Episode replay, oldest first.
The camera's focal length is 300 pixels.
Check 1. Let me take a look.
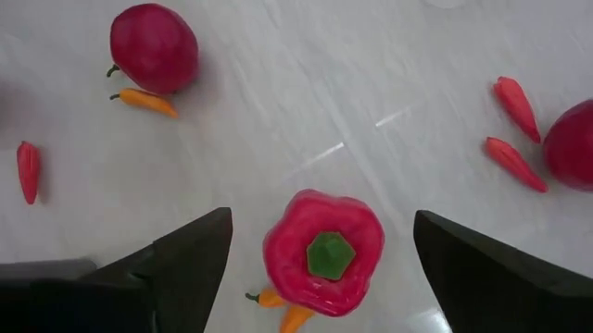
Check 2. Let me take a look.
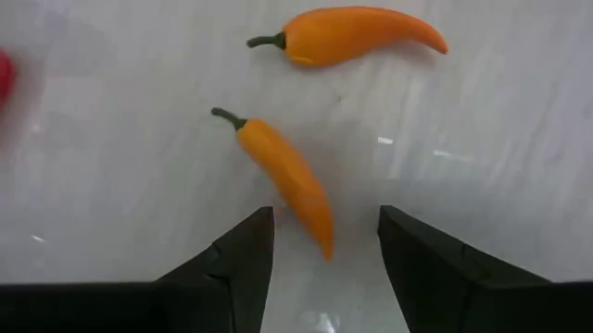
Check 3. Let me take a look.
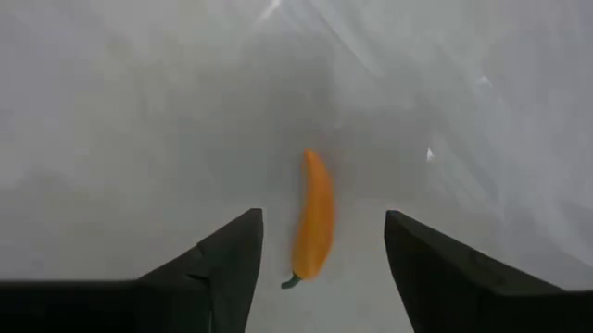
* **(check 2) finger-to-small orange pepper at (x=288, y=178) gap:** 2 centimeters
